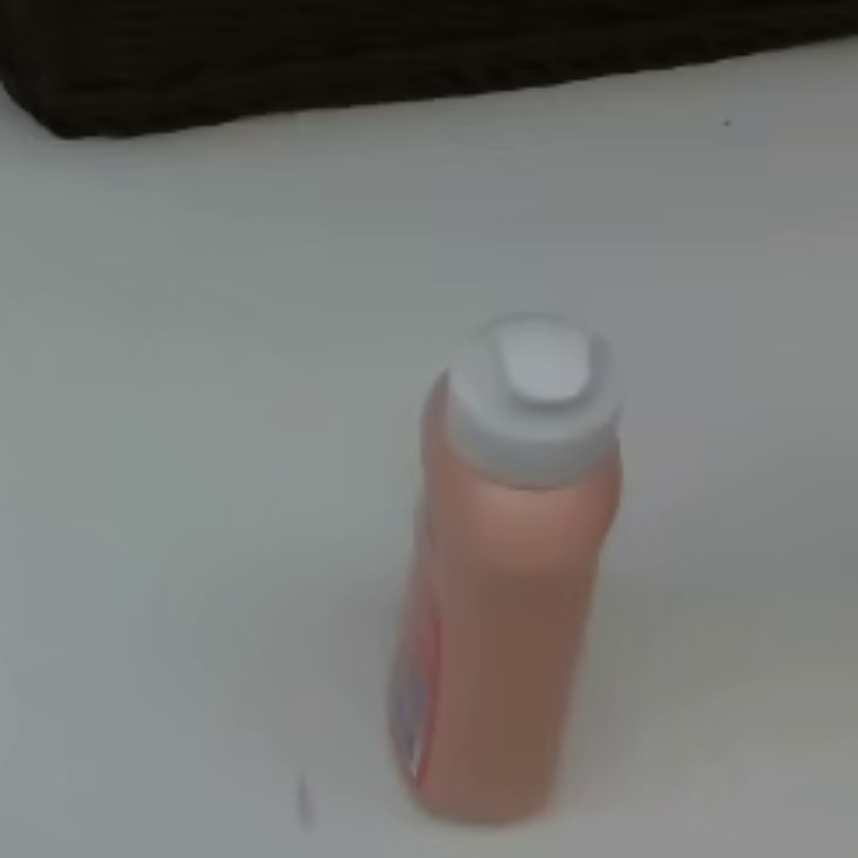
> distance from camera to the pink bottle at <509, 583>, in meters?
0.358
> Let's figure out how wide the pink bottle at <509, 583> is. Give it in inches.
1.3
